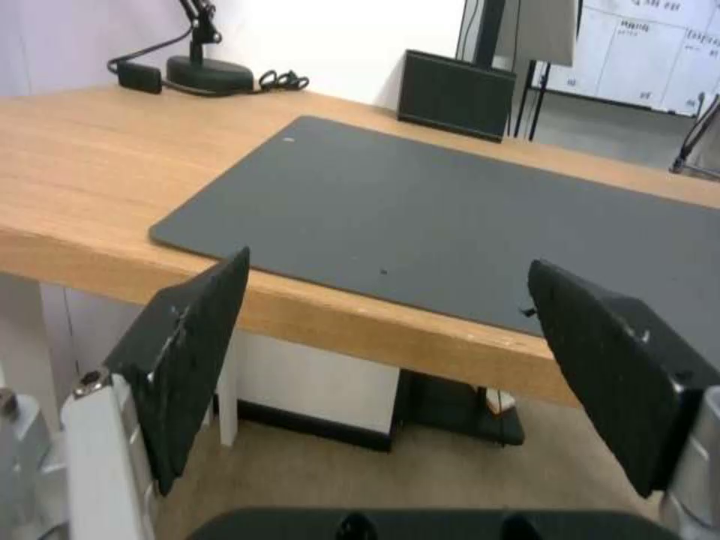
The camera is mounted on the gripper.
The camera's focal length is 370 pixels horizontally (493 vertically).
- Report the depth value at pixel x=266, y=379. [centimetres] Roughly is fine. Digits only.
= 112
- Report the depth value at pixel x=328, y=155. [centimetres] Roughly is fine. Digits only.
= 42
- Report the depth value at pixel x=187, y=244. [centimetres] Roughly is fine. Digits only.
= 23
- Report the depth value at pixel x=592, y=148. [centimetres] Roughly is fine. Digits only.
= 274
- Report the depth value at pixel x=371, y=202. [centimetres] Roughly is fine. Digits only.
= 33
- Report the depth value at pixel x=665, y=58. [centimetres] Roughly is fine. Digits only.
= 242
